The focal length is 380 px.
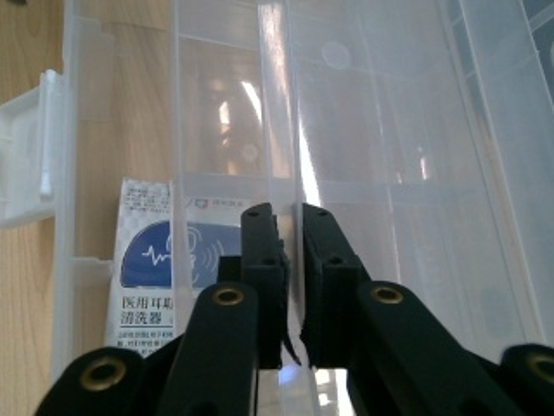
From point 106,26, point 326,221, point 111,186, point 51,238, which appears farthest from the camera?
point 106,26

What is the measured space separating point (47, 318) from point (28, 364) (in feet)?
0.091

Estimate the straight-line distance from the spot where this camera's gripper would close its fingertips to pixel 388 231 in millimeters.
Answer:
119

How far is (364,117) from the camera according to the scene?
0.743 ft

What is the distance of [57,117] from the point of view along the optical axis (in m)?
0.168

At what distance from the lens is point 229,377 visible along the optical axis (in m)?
0.053

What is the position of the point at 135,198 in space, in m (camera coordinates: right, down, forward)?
(-0.089, -0.006, 0.232)

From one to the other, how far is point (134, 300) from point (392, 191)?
0.163 metres

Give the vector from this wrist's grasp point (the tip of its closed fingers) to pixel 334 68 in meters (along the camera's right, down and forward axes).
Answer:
(0.033, -0.090, 0.114)

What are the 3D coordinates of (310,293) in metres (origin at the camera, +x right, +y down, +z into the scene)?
(0.008, 0.019, 0.086)

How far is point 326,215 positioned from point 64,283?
0.382 feet

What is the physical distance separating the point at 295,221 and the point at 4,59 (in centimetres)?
27.0

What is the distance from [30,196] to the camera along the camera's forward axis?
0.171 m

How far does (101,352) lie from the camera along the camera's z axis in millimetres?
59

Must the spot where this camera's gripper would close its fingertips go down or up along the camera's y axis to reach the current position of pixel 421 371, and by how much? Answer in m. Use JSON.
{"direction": "down", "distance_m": 0.017}

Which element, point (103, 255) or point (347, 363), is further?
point (103, 255)

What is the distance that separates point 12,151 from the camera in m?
0.189

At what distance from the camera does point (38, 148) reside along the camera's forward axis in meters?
0.162

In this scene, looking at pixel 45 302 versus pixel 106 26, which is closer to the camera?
pixel 45 302

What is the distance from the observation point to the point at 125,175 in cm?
27.0

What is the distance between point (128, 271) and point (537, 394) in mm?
206

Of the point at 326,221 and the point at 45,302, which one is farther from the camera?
the point at 45,302

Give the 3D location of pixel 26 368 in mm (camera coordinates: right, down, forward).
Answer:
(-149, 96, 213)

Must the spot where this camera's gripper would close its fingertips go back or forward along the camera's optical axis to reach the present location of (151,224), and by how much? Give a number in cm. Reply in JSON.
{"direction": "forward", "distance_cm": 11.9}

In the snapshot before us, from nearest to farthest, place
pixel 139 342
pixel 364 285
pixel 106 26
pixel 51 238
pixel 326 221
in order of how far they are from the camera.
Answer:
pixel 364 285 < pixel 326 221 < pixel 139 342 < pixel 51 238 < pixel 106 26

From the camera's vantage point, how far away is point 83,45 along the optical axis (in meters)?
0.190

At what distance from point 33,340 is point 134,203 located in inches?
4.05
